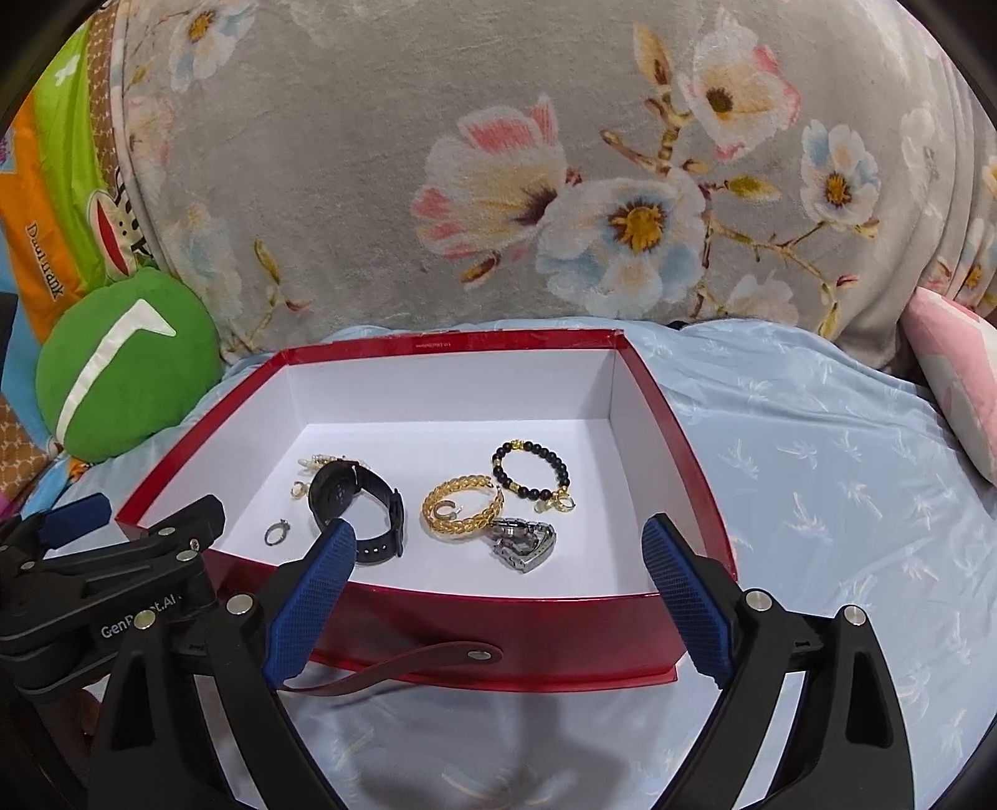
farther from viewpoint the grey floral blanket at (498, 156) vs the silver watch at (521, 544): The grey floral blanket.
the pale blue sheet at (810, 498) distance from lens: 24.3 centimeters.
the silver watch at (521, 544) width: 3.7 centimeters.
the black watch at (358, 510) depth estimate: 27.1 centimeters.
